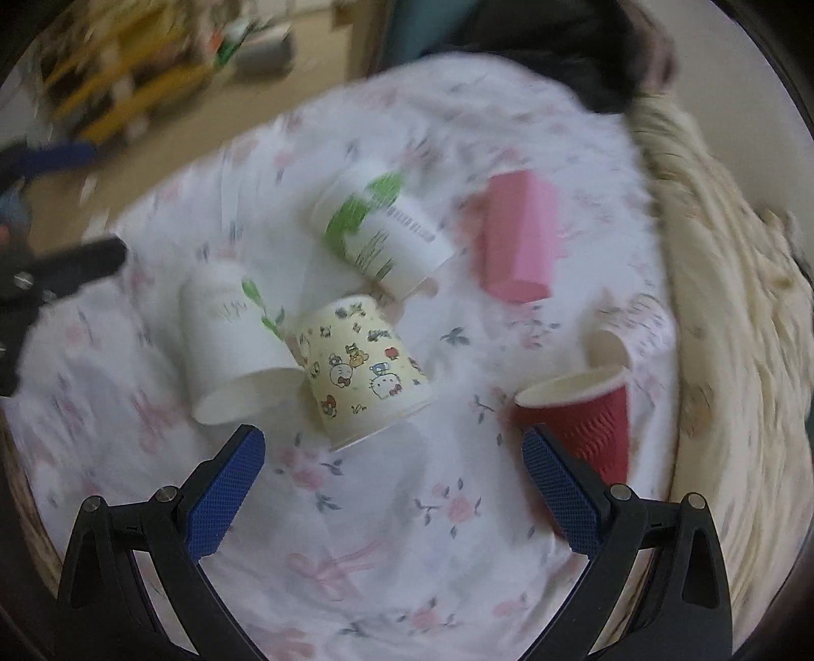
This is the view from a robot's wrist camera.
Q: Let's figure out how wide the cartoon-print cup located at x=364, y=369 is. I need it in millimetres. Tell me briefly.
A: Best guess: 56 mm.
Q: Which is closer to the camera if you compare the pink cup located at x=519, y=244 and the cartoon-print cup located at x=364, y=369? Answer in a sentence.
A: The cartoon-print cup is closer to the camera.
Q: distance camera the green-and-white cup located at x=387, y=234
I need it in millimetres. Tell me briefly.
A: Roughly 182 mm.
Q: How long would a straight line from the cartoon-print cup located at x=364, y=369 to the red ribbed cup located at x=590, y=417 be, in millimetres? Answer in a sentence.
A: My estimate is 137 mm.
